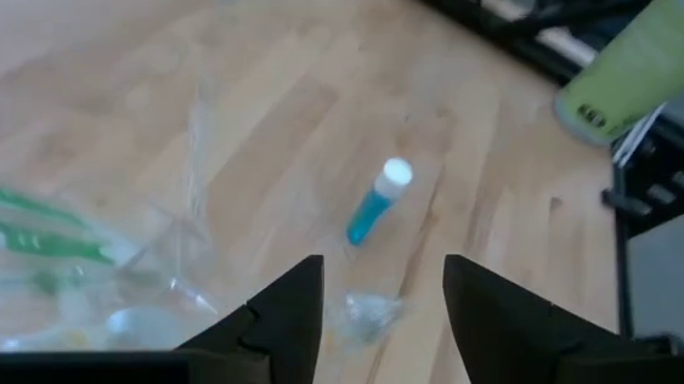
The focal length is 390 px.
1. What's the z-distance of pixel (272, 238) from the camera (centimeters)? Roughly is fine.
Estimated at 33 cm.
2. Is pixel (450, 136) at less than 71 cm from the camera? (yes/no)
yes
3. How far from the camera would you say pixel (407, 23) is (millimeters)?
Somewhere near 582 mm.
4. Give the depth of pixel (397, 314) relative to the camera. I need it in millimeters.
330 mm, roughly.
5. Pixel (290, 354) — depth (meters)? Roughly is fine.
0.07 m or so.
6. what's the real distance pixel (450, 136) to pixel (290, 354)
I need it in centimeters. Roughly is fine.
Estimated: 44 cm.
